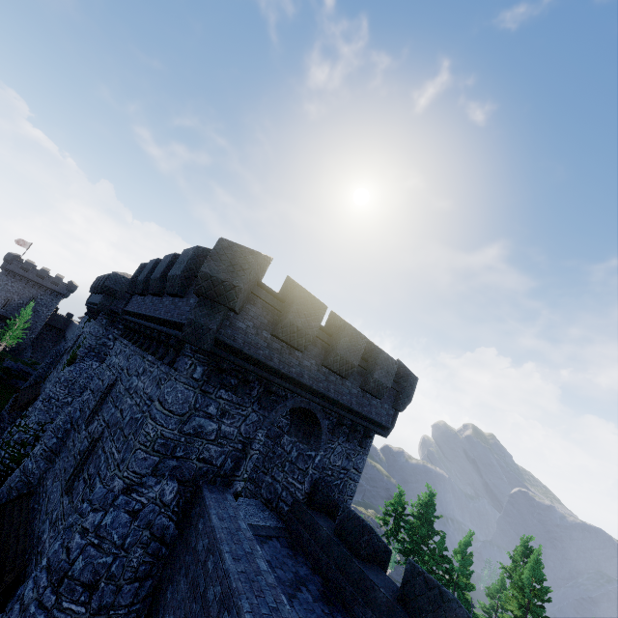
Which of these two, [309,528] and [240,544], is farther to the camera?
[309,528]

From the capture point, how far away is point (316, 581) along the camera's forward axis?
28.6 ft

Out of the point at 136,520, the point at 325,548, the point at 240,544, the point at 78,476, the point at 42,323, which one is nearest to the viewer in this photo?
the point at 240,544

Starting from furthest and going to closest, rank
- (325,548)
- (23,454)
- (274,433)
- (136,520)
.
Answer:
(23,454)
(274,433)
(325,548)
(136,520)

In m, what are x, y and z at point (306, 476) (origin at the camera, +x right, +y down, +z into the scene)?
(-0.09, 6.44, 11.88)

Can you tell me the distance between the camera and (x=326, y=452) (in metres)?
12.5

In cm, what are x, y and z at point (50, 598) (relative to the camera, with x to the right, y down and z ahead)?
(-569, 637, 681)

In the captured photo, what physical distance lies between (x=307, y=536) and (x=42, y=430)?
21.2 metres

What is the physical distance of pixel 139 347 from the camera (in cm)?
1234

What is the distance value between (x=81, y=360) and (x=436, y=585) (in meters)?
26.0

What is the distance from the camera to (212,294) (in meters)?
8.71

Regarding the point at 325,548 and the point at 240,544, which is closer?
the point at 240,544

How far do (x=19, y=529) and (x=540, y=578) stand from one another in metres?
46.1

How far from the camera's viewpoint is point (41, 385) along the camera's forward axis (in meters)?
27.0

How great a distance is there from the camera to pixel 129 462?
8.18 metres

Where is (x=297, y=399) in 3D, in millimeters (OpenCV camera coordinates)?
(-406, 3301, 11297)

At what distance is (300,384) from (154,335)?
5.41 meters

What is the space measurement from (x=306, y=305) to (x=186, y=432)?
16.9 ft

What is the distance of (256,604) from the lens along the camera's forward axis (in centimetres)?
505

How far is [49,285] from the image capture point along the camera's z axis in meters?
60.7

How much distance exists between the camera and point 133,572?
748 cm

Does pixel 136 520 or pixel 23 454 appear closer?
pixel 136 520

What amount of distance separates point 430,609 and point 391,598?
3.28 feet
